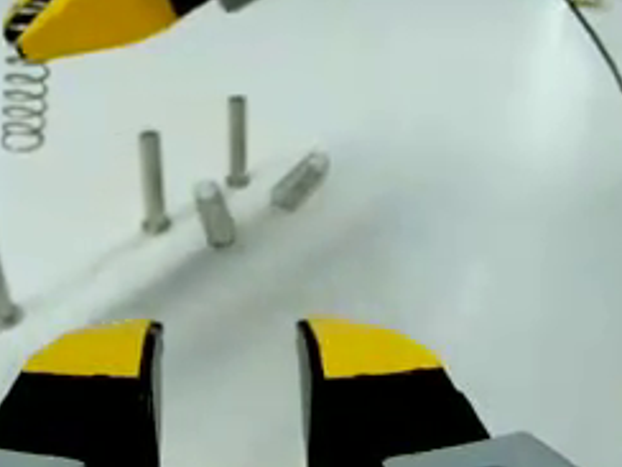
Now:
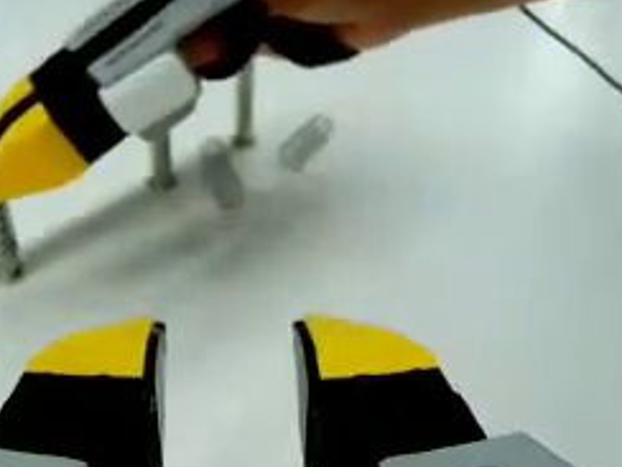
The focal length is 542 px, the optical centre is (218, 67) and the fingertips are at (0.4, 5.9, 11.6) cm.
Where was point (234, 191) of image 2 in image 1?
[229, 230]
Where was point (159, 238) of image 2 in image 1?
[153, 277]
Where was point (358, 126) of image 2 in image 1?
[357, 157]
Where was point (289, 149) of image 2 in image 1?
[282, 190]
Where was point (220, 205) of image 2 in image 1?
[215, 243]
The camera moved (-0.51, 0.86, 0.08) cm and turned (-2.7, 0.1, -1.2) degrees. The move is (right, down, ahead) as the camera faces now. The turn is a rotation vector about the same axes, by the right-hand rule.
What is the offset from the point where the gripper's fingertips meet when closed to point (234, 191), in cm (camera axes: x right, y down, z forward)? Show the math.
In image 1: (229, 230)
Lens distortion: too large to triangulate
Depth by eye: about 28.2 cm
Right of the camera: about 0.9 cm
Down from the camera: about 6.6 cm
From the fingertips = (right, down, depth) - fingertips = (0.9, 6.6, 28.2) - (0.4, 5.9, 11.6) = (0.5, 0.7, 16.6) cm
Would the fingertips close on that exact spot? no
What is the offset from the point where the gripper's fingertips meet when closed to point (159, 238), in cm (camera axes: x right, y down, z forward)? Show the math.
In image 1: (153, 277)
Lens distortion: too large to triangulate
Depth by eye: about 25.4 cm
Right of the camera: about -2.9 cm
Down from the camera: about 8.3 cm
From the fingertips = (right, down, depth) - fingertips = (-2.9, 8.3, 25.4) - (0.4, 5.9, 11.6) = (-3.3, 2.4, 13.8) cm
Would the fingertips close on that exact spot? no
